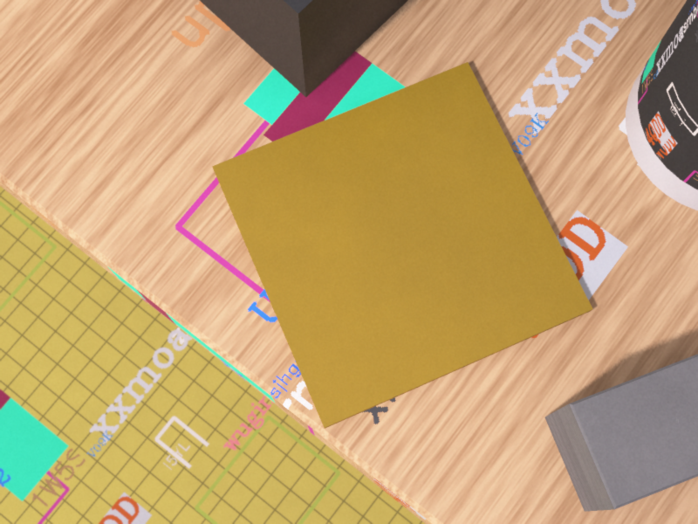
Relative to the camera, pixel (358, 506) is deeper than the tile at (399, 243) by 0.578 m.
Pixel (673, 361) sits 0.319 m from the camera.
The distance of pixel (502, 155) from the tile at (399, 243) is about 0.044 m.
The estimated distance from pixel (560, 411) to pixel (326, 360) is 0.072 m.
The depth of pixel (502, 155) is 0.332 m.
